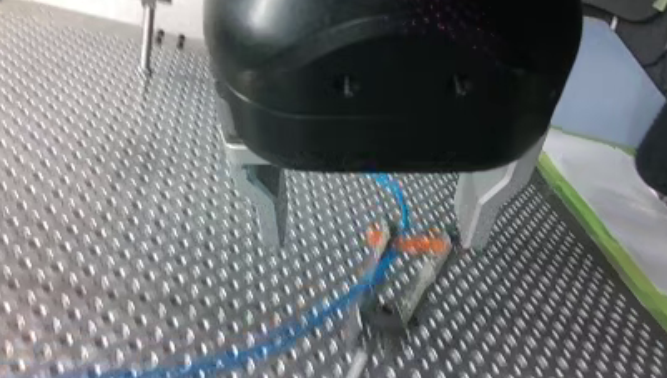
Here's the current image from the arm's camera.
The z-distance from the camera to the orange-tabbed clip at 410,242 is 49 cm.
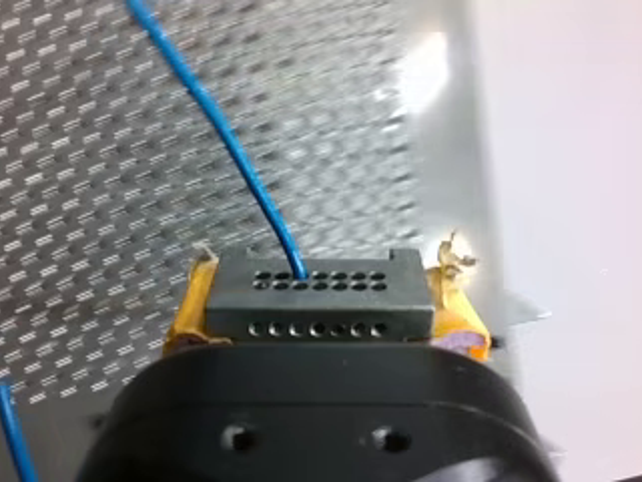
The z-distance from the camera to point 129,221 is 40 cm.
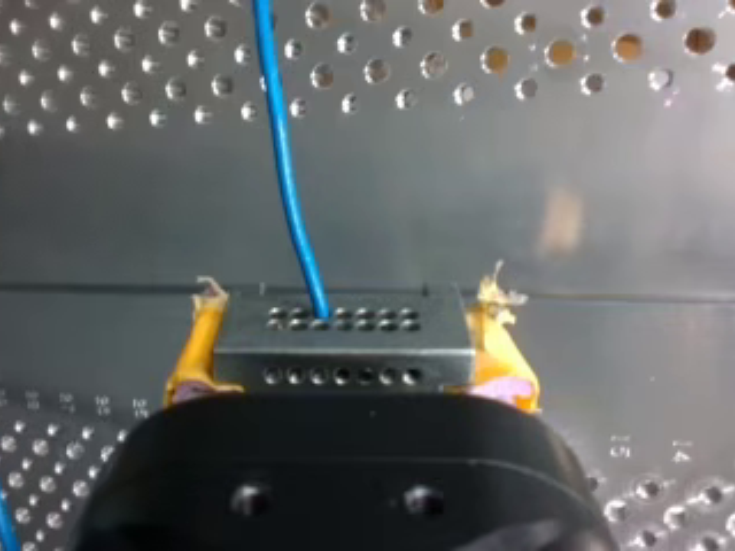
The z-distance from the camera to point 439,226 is 24 cm.
